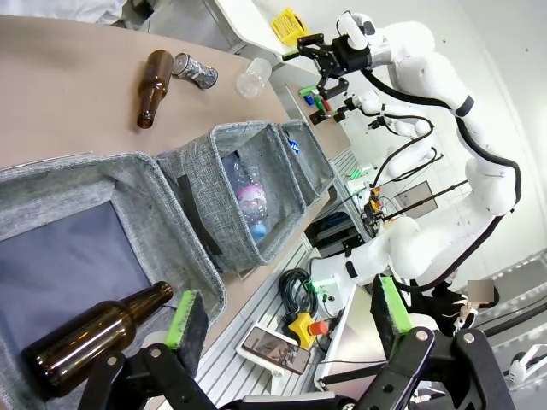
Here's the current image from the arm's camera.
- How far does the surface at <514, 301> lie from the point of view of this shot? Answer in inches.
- Maybe 102.5 in.
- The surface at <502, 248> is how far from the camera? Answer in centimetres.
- 302.2 cm, roughly.
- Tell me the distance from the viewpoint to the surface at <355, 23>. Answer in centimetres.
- Depth: 50.4 cm.
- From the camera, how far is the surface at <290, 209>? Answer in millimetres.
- Close to 694 mm.
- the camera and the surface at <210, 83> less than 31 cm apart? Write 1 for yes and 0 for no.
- 0
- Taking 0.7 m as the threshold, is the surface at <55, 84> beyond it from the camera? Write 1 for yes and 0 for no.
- 0
